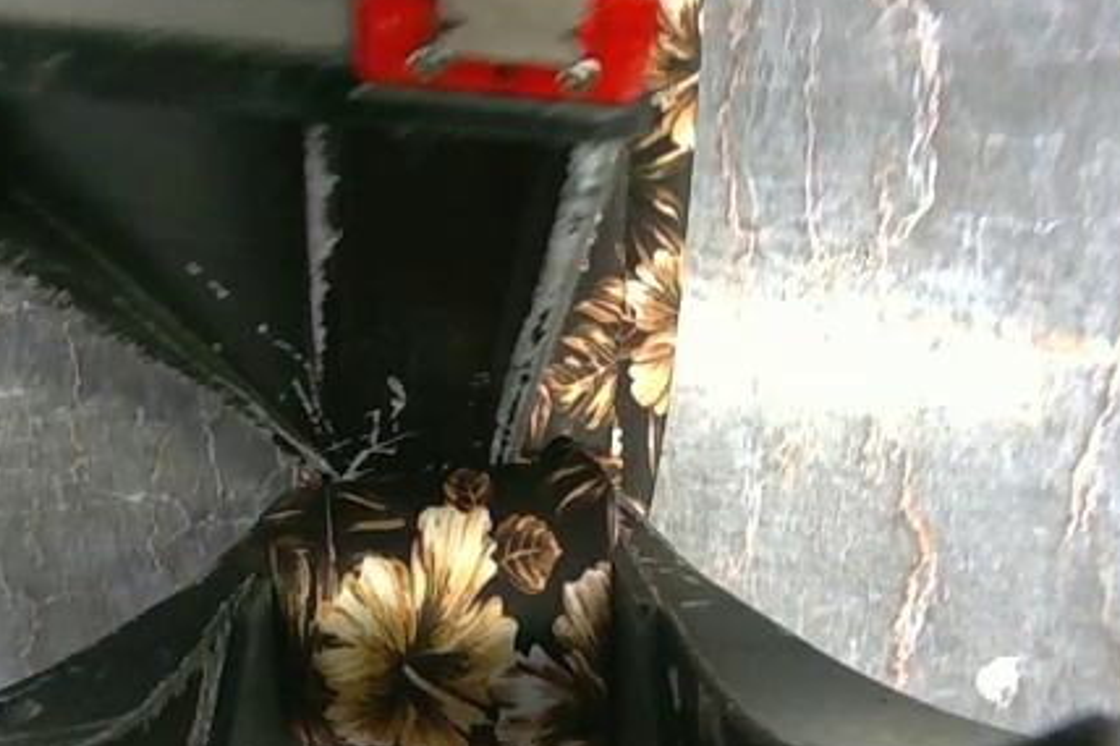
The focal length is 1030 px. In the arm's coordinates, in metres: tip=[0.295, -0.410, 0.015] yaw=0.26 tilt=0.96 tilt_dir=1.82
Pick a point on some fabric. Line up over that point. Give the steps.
Fabric: at (443, 600)
Going straight down, the gripper lands at: (450, 515)
Offset right in the picture ≈ -0.001 m
Offset up in the picture ≈ -0.008 m
Picture right, in the arm's axes = (cos(yaw), sin(yaw)) = (cos(0.26), sin(0.26)) = (0.966, 0.257)
Picture up, in the arm's axes = (-sin(yaw), cos(yaw)) = (-0.257, 0.966)
Move = offset right × picture right + offset up × picture up = -0.001 × (0.966, 0.257) + (-0.008) × (-0.257, 0.966) = (0.001, -0.008) m
Target = tip + move = (0.295, -0.410) + (0.001, -0.008) = (0.296, -0.418) m
Distance to move = √(0.001² + (-0.008)²) = 0.008 m
Lined up to begin with (within 0.02 m)? 0.008 < 0.02, so yes
